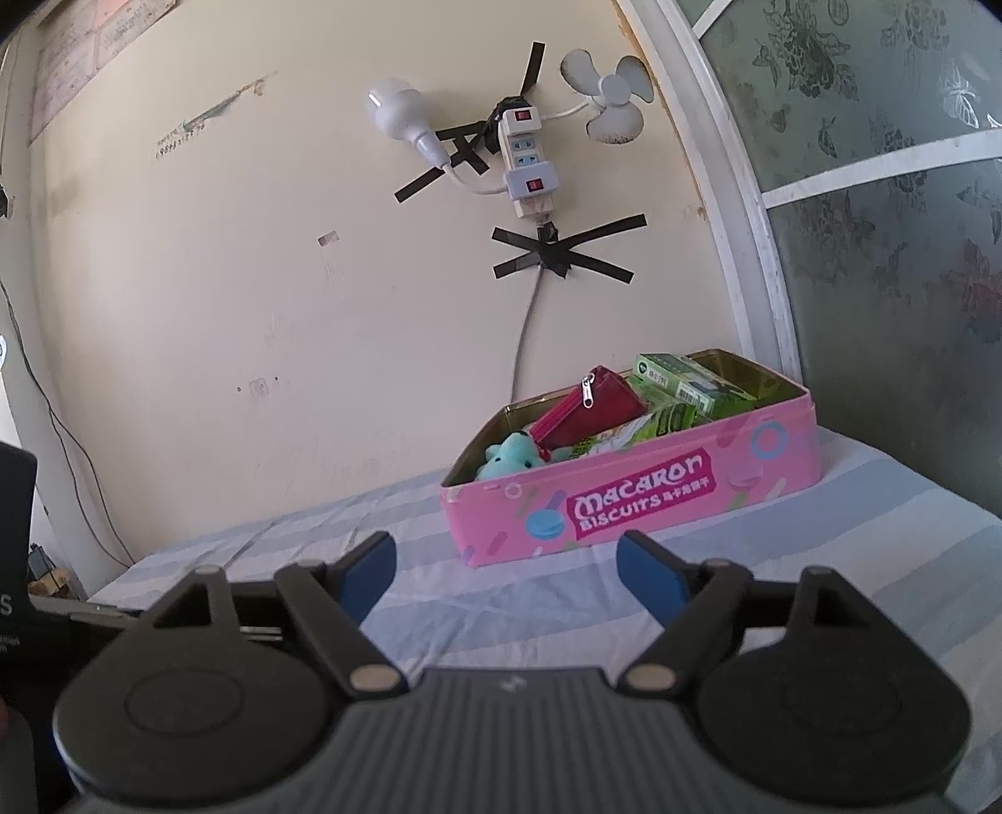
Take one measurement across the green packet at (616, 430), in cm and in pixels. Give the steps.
Physical size ≈ 11.5 cm
Endpoints: (575, 444), (693, 405)
Size in the image = sqrt((693 - 575)^2 + (444 - 405)^2) = 124 px
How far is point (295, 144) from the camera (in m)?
0.574
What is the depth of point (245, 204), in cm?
59.5
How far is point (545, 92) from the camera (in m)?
0.568
